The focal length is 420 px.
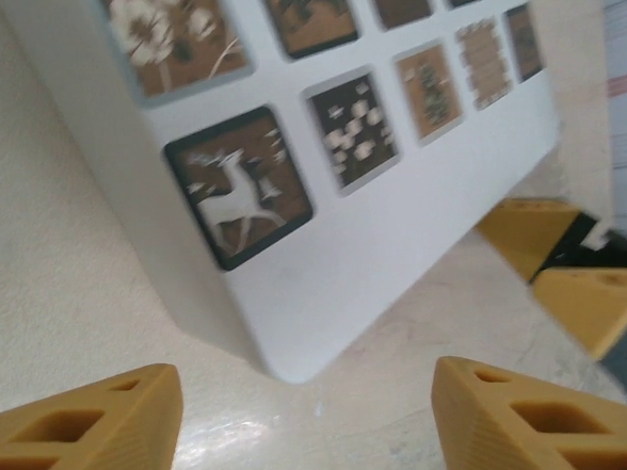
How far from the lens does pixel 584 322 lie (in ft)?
0.61

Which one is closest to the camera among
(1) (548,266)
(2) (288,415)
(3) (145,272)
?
(3) (145,272)

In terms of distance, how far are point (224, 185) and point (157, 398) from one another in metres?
0.06

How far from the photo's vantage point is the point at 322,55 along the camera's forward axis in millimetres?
140

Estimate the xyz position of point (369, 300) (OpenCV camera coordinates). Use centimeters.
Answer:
(2.0, 2.4, 15.3)

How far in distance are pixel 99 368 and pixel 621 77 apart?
2.475 feet

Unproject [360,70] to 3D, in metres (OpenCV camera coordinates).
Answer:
(0.017, -0.060, 0.152)

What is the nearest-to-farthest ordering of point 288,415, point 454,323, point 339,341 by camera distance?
point 339,341
point 288,415
point 454,323

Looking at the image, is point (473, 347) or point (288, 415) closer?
point (288, 415)

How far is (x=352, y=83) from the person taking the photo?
5.86 inches

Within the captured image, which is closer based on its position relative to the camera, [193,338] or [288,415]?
[193,338]

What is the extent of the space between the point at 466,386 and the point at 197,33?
0.11 metres

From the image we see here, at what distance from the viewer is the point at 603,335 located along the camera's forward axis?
18.2 centimetres

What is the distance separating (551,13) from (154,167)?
1.708ft

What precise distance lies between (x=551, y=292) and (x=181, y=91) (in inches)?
7.15

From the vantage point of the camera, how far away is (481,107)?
7.97 inches

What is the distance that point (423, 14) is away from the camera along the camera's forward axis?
0.577 feet

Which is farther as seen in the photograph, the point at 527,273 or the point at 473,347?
the point at 473,347

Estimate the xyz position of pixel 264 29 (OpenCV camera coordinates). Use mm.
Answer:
(-15, -64, 126)

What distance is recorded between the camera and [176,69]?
0.11 m

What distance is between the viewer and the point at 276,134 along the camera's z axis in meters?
0.13

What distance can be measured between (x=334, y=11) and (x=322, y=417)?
212mm

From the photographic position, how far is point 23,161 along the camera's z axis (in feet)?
0.51
